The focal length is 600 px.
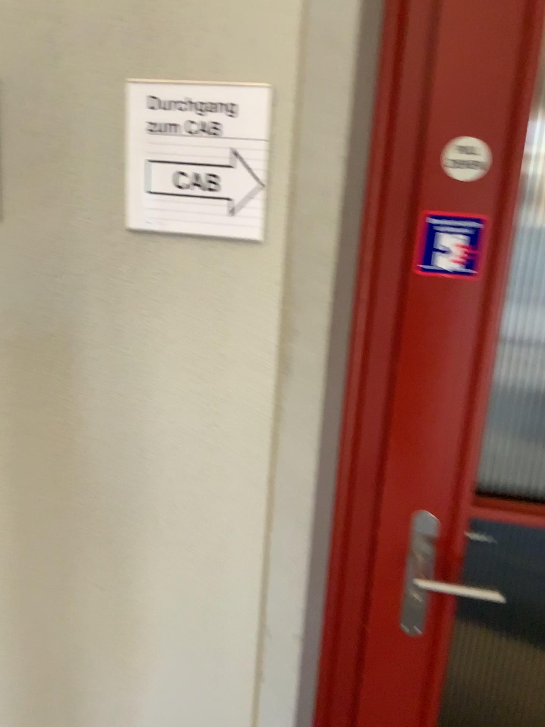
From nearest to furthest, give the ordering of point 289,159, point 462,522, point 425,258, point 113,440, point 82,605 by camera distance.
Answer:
point 289,159 < point 425,258 < point 462,522 < point 113,440 < point 82,605

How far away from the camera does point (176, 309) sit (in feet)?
3.09

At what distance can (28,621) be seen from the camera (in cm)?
115

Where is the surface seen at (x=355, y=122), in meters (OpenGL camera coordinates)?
(0.11, 0.31, -0.79)

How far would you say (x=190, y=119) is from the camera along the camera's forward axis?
867 millimetres

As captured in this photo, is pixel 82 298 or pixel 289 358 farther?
pixel 82 298

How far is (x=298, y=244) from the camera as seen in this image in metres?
0.85

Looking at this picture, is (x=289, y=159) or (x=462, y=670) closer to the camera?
(x=289, y=159)

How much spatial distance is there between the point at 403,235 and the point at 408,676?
756mm

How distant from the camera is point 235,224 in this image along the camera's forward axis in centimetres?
88

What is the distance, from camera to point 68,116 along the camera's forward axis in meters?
0.91

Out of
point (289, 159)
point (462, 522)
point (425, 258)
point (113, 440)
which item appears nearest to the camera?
point (289, 159)

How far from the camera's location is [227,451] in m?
0.98

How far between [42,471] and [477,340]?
77 centimetres

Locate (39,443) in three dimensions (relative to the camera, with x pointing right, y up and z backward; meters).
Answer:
(-0.41, -0.15, -1.05)

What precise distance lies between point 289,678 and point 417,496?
375 mm

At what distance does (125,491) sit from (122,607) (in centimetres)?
23

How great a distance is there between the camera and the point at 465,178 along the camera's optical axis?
0.86 metres

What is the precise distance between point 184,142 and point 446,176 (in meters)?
0.38

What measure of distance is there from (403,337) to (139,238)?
439 mm

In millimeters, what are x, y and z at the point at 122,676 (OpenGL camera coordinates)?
(-282, -604, -1136)

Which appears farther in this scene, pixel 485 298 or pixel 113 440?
pixel 113 440

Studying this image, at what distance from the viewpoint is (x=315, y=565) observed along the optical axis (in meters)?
1.00
